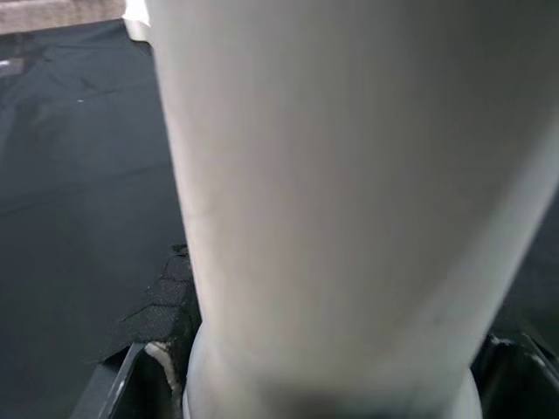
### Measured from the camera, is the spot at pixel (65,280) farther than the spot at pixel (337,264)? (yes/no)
yes

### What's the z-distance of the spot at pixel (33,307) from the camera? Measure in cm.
~24.1 cm

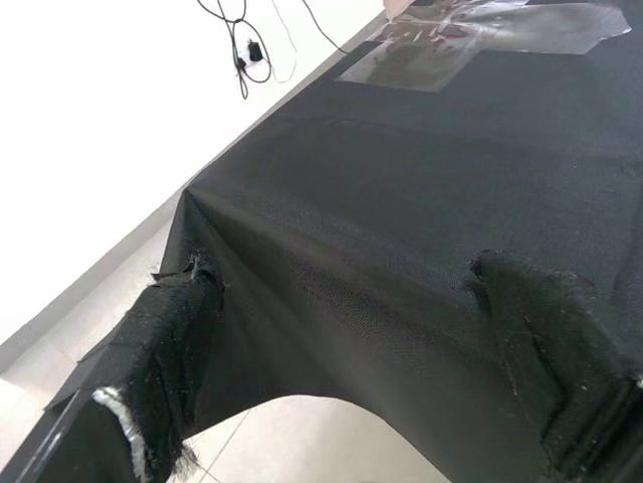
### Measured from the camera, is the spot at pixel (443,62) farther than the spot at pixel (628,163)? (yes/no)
yes

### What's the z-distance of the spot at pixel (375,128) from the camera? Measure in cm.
~19.8 cm

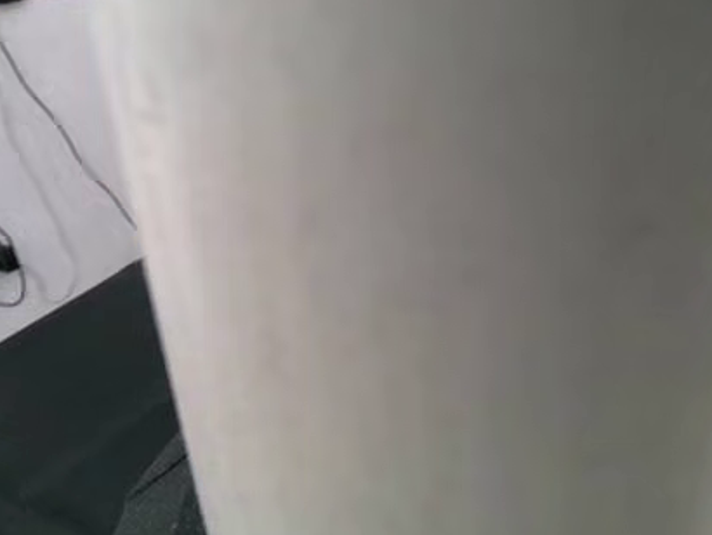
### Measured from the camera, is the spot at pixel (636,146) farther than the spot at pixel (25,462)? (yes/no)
no

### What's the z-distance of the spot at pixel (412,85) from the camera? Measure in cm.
~4.2 cm

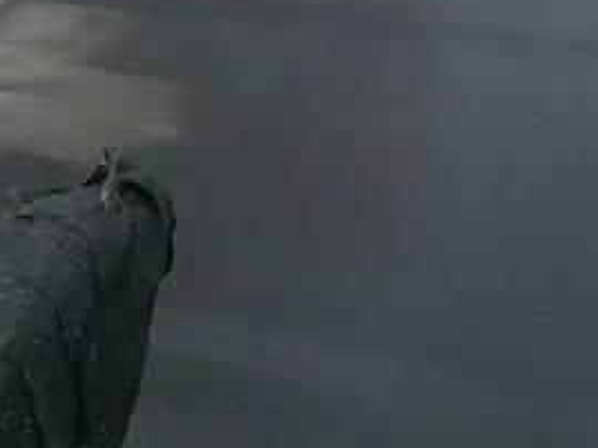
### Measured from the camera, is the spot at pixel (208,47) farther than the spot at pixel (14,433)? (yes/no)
yes

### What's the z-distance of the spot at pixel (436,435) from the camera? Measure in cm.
~24.8 cm

